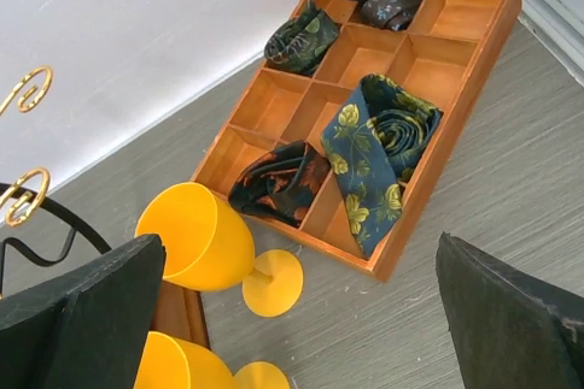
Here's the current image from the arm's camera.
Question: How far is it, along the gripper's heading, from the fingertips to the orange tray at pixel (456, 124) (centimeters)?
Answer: 27.2 centimeters forward.

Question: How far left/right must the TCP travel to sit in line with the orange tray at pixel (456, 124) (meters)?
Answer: For the orange tray at pixel (456, 124): 0.154 meters right.

